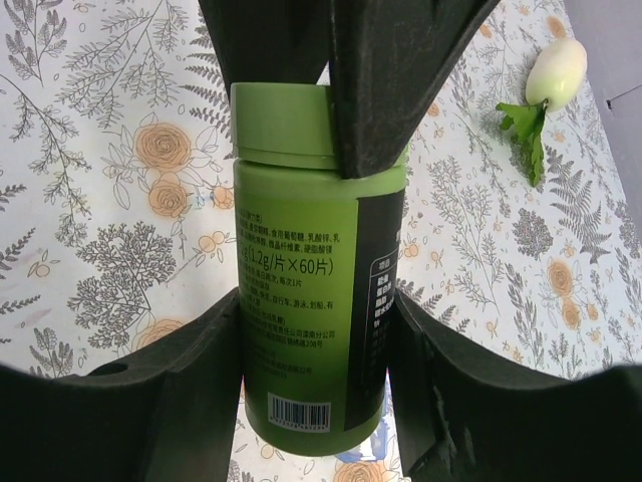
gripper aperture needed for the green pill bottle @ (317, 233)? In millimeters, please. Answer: approximately 45 mm
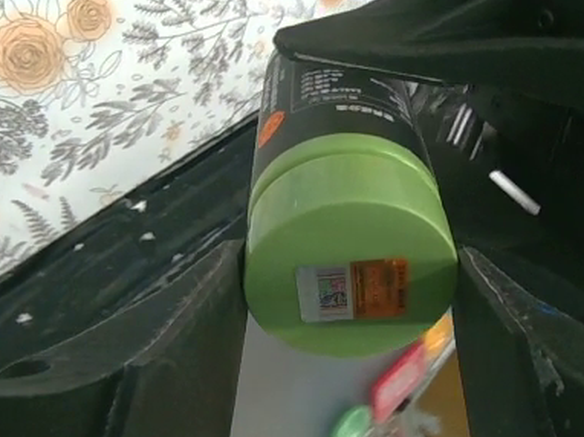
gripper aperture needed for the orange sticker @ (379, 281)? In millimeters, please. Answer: approximately 12 mm
